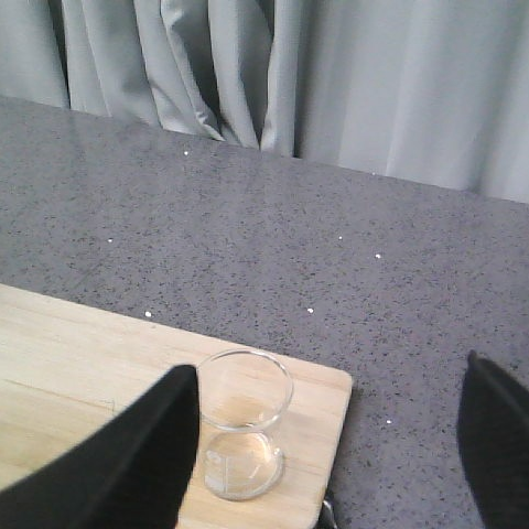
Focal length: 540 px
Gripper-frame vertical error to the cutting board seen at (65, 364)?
down: 10.8 centimeters
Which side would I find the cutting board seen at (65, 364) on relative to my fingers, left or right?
left
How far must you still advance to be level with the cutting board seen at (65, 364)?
18.9 centimeters
